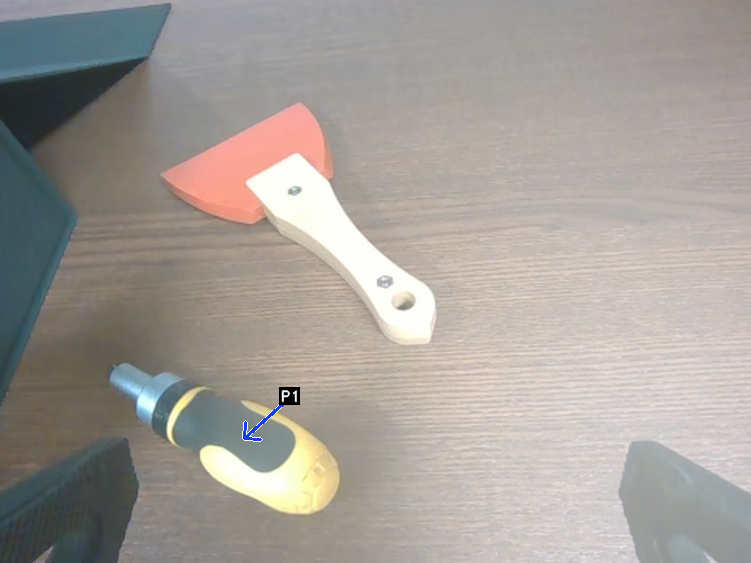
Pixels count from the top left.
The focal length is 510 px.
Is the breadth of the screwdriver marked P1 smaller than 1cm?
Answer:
no
